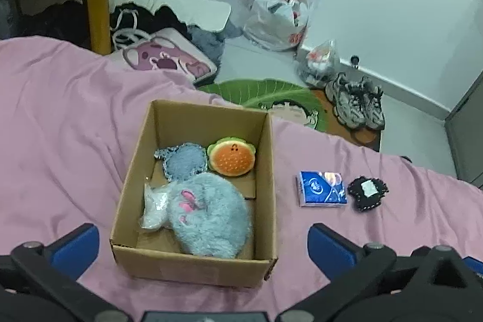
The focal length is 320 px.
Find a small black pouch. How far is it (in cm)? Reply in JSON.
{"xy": [368, 193], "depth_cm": 42.6}
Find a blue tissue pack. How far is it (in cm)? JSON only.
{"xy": [321, 188], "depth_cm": 42.9}
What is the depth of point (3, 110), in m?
0.45
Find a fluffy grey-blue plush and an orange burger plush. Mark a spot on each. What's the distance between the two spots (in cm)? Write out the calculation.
Fluffy grey-blue plush: pixel (209, 215), depth ≈ 30.5 cm
Orange burger plush: pixel (232, 156), depth ≈ 40.6 cm
Offset across the image ≈ 6.4 cm
Depth offset = 40.6 − 30.5 = 10.1 cm
Distance = √(offset across the image² + depth offset²) = √(6.4² + 10.1²) = 12.0 cm
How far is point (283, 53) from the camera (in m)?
1.41
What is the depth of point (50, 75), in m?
0.50
